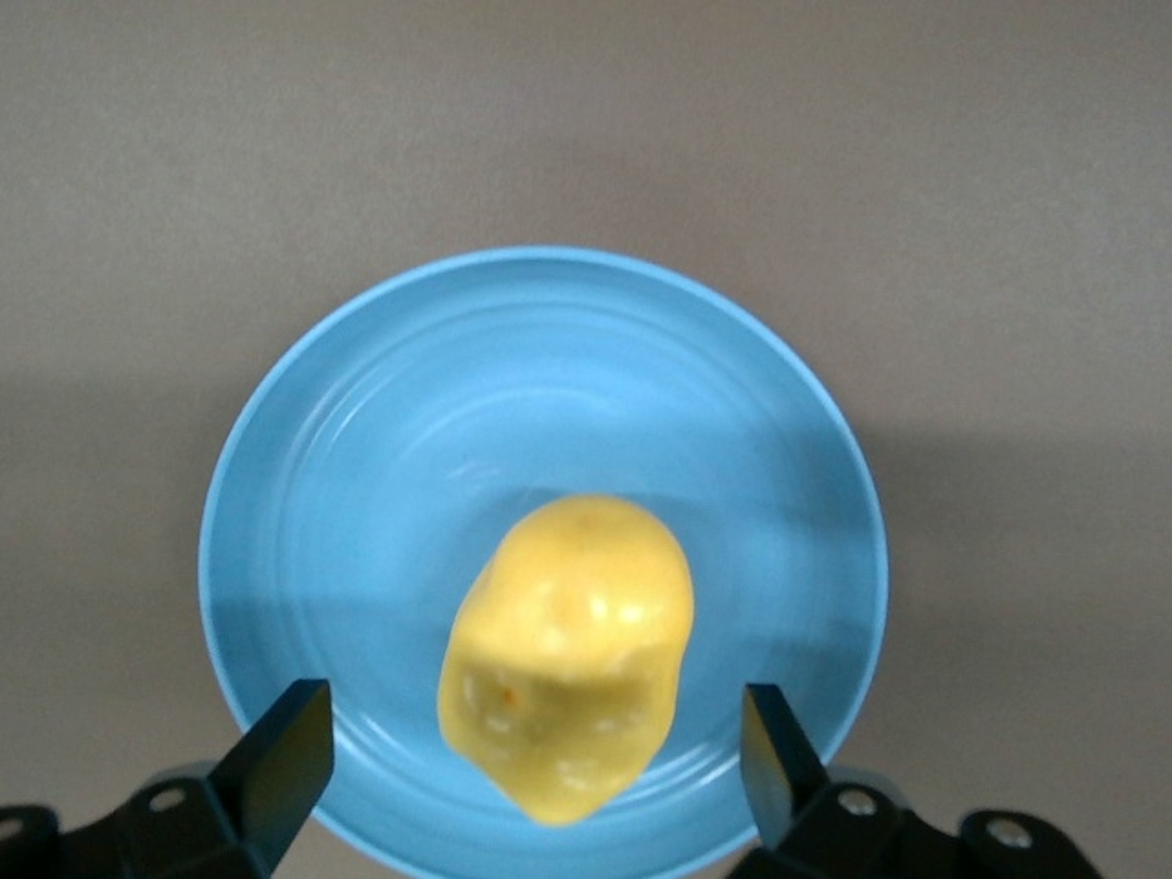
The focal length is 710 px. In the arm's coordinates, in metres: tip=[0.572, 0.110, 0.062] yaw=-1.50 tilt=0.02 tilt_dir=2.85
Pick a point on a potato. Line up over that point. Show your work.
Potato: at (570, 652)
Where the gripper would land: (548, 667)
Gap right in the image ≈ 0.005 m
Gap up in the image ≈ 0.004 m
Image right, in the arm's axes = (cos(yaw), sin(yaw)) = (cos(-1.50), sin(-1.50)) = (0.071, -0.997)
Image up, in the arm's axes = (-sin(yaw), cos(yaw)) = (0.997, 0.071)
Move = gap right · image right + gap up · image up = 0.005 · (0.071, -0.997) + 0.004 · (0.997, 0.071) = (0.004, -0.005) m
New position = tip + move = (0.572, 0.110) + (0.004, -0.005) = (0.576, 0.105) m
Distance to move = √(0.004² + (-0.005)²) = 0.006 m
Lined up to begin with (within 0.02 m)? 0.006 < 0.02, so yes
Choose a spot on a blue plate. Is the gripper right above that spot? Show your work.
Blue plate: at (367, 477)
Where the gripper would land: (548, 667)
Gap right in the image ≈ -0.057 m
Gap up in the image ≈ 0.042 m
Image right, in the arm's axes = (cos(yaw), sin(yaw)) = (cos(-1.50), sin(-1.50)) = (0.071, -0.997)
Image up, in the arm's axes = (-sin(yaw), cos(yaw)) = (0.997, 0.071)
Move = gap right · image right + gap up · image up = -0.057 · (0.071, -0.997) + 0.042 · (0.997, 0.071) = (0.038, 0.060) m
New position = tip + move = (0.572, 0.110) + (0.038, 0.060) = (0.610, 0.170) m
Distance to move = √(0.038² + 0.060²) = 0.071 m
Lined up (within 0.02 m)? 0.071 ≥ 0.02, so no
